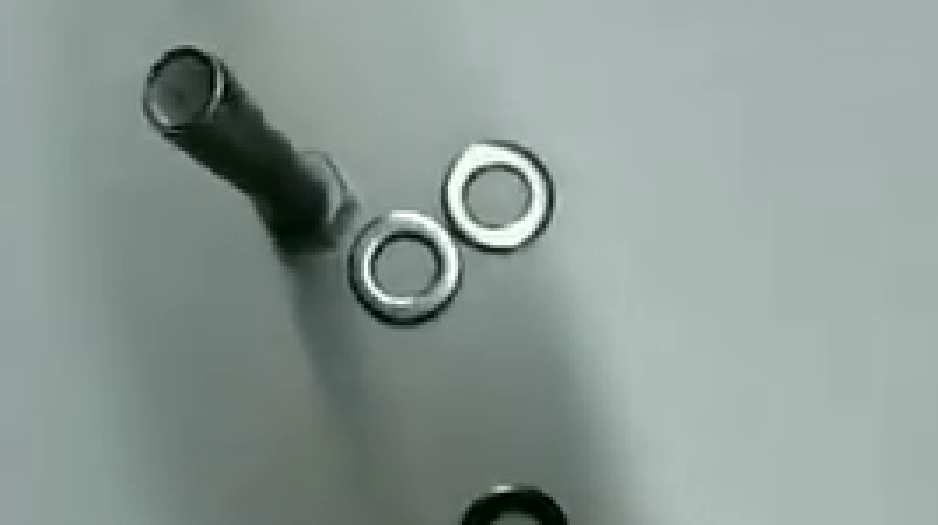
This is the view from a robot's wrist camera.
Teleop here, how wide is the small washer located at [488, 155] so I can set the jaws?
0.019 metres
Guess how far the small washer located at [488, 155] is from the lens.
0.127 metres
